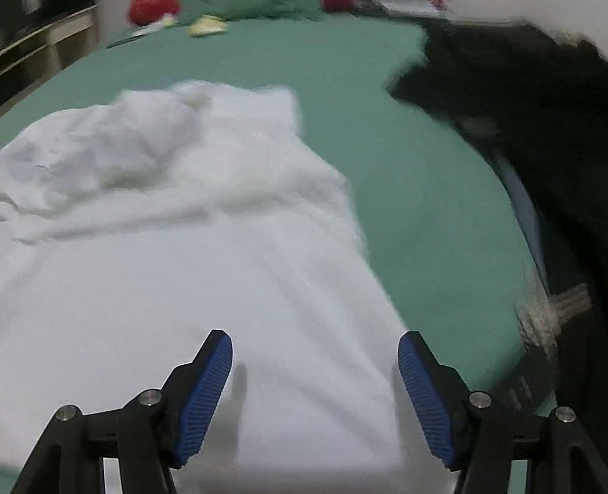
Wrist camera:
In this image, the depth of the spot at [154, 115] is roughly 218 millimeters.
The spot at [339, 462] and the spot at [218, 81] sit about 439 millimeters from each other.
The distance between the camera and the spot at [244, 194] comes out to 210 millimeters.
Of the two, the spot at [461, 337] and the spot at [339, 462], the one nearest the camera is the spot at [339, 462].
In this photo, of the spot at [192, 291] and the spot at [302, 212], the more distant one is the spot at [302, 212].
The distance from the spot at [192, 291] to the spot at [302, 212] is 82 millimeters.
